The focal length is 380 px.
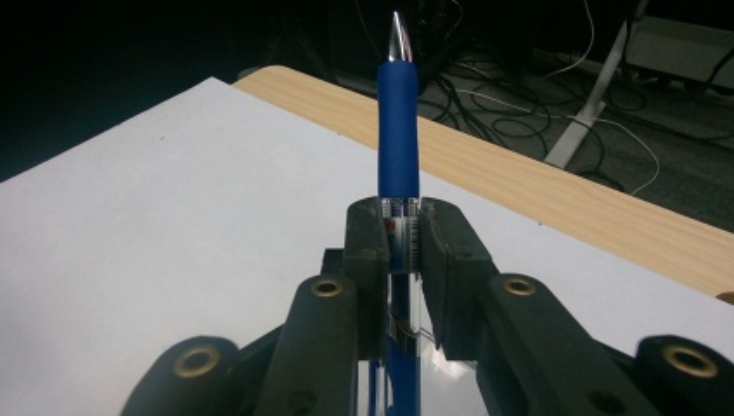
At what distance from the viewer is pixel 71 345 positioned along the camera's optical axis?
9.12 inches

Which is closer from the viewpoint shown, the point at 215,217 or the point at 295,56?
the point at 215,217

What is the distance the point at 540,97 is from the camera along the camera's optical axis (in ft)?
5.21

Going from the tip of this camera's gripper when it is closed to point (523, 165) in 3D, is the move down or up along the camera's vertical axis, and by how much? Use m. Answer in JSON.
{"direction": "up", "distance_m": 0.047}

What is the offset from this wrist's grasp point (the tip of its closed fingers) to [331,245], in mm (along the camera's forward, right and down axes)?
(167, -35, 22)

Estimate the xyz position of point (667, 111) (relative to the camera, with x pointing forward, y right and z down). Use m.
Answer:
(1.488, 1.201, -0.381)

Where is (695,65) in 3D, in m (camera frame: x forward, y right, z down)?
(1.194, 1.050, -0.454)

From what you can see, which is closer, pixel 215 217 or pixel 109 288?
pixel 109 288

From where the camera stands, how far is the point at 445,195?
311mm

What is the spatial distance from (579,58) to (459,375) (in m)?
1.69

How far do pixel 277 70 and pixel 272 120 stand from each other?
6.05 inches

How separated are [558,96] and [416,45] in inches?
25.20

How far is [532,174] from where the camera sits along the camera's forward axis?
35.4 centimetres

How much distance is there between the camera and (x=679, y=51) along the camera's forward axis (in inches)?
46.93

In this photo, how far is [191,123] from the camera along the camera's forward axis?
1.283 ft

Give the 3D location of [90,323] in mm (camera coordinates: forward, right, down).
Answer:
(241, -178, 75)

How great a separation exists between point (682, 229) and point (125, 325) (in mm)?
420

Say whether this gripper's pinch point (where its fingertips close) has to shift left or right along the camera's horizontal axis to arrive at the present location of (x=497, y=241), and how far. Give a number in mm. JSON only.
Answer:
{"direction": "right", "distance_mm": 88}

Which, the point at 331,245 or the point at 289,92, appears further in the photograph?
the point at 289,92

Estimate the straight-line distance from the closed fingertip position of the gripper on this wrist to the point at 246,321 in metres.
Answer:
0.17

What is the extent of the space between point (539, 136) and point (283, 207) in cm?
134.8

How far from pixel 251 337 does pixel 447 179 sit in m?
0.22

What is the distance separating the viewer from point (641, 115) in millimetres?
1475

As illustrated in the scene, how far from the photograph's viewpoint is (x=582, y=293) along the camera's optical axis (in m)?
0.25

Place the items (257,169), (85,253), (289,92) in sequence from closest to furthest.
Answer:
(85,253) < (257,169) < (289,92)

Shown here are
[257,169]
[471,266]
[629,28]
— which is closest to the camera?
[471,266]

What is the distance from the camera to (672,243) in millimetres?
294
